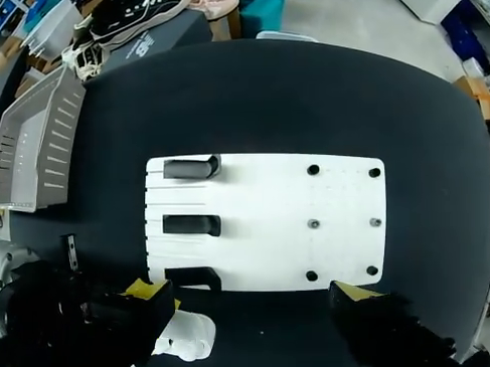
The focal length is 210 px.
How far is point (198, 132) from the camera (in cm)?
24.7
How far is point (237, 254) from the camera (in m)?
0.236
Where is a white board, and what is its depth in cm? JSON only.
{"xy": [264, 195], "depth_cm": 23.5}
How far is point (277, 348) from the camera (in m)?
0.241
